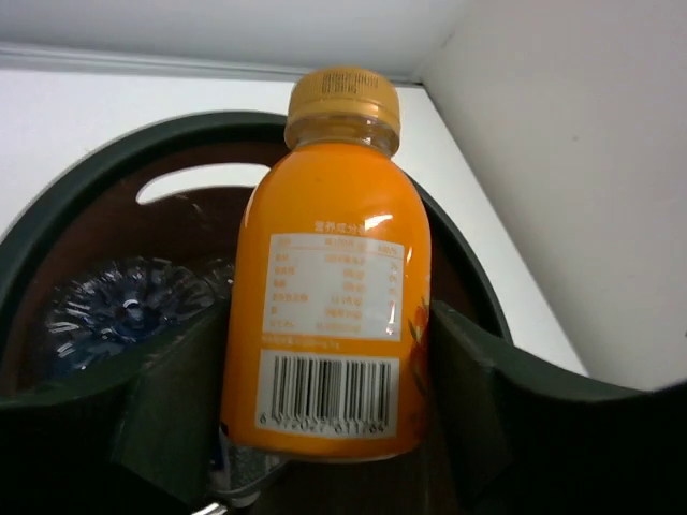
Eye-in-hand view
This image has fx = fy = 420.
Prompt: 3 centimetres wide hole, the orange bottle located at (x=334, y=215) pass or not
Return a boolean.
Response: false

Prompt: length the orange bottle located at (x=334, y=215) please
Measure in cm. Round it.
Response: 12 centimetres

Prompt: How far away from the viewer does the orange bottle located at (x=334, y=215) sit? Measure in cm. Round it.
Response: 12 centimetres

